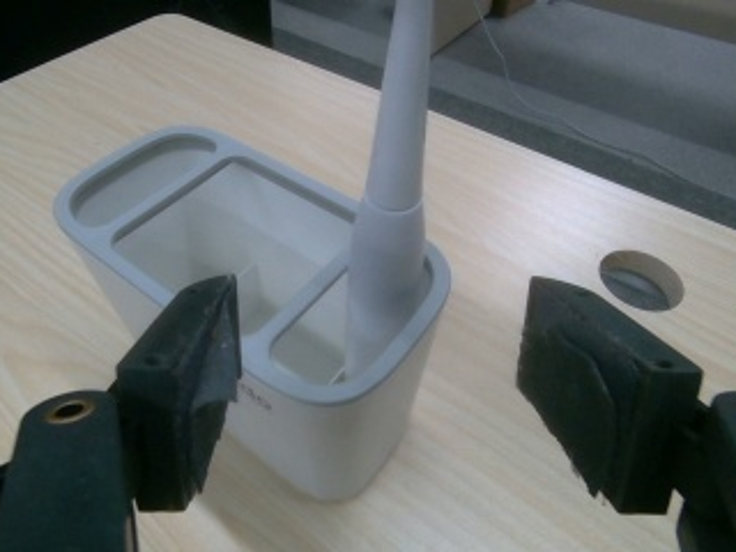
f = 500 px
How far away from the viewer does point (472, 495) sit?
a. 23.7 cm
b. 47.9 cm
a. 23.7 cm
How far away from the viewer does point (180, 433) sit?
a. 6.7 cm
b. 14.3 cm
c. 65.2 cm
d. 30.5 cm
a. 6.7 cm
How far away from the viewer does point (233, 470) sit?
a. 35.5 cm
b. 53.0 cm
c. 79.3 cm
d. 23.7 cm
d. 23.7 cm
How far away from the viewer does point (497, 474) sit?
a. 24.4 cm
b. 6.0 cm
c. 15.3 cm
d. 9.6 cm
a. 24.4 cm
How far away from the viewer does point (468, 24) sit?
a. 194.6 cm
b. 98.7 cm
a. 194.6 cm
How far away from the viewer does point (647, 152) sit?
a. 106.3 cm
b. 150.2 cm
b. 150.2 cm
